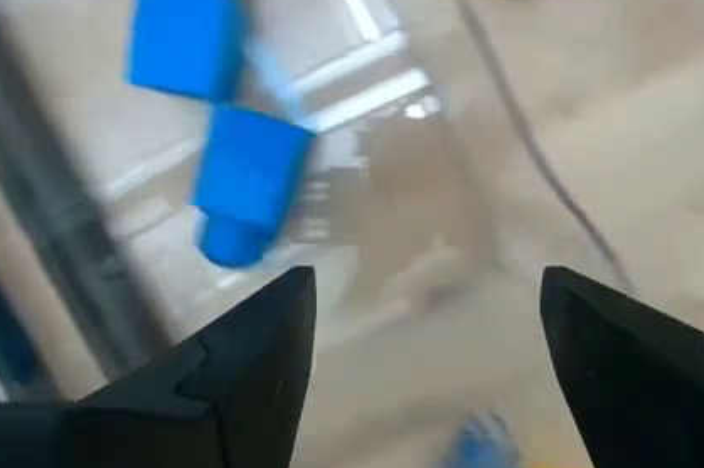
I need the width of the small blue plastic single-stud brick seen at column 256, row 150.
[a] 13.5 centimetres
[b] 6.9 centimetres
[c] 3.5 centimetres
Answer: c
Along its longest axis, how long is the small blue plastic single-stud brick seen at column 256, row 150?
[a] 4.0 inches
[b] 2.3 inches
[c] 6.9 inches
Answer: b
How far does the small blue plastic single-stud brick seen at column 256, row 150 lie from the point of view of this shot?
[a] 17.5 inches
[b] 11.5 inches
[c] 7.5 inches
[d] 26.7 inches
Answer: c
